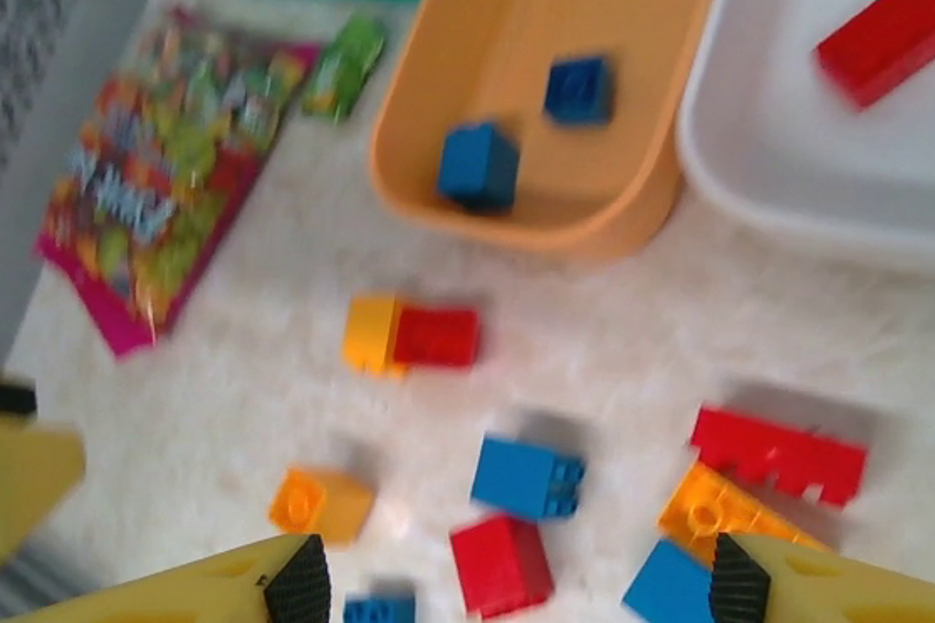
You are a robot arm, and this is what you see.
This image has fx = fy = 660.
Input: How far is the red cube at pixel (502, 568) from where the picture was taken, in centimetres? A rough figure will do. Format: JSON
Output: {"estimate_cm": 29}
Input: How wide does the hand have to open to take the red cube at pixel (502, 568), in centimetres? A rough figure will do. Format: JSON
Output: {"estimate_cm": 4}
